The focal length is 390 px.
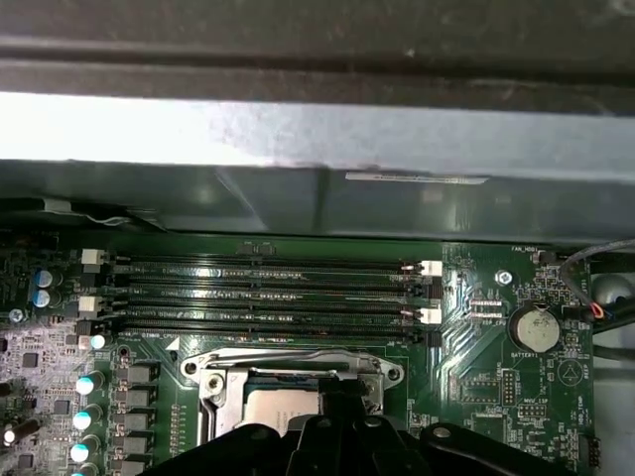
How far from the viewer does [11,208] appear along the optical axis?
0.134 metres

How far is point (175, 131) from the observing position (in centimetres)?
3.9

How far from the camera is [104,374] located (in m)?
0.180

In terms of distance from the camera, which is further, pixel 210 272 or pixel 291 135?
pixel 210 272

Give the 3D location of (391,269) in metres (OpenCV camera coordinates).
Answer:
(0.035, 0.012, 0.184)

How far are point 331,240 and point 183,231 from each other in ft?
0.235

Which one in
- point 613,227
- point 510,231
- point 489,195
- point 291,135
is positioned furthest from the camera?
point 510,231

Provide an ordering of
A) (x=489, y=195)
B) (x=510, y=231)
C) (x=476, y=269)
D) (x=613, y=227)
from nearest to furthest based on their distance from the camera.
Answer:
(x=489, y=195) < (x=613, y=227) < (x=510, y=231) < (x=476, y=269)

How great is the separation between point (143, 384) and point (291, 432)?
0.327ft

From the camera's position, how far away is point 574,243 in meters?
0.187

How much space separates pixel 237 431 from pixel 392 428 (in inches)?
1.71

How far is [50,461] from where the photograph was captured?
0.177m

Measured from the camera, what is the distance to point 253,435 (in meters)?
0.103

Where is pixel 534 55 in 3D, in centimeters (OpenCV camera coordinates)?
(2.1, -1.9, 3.8)

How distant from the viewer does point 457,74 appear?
0.039m

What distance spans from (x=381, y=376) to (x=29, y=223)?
0.172m

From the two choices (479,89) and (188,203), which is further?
(188,203)

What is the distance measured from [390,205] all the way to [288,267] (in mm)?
80

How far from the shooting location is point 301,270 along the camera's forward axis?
184mm

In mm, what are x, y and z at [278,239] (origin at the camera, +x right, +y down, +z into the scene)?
(-19, -2, 187)

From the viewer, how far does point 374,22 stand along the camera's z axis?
1.50 inches

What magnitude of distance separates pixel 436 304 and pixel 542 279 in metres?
0.058

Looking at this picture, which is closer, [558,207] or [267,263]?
[558,207]
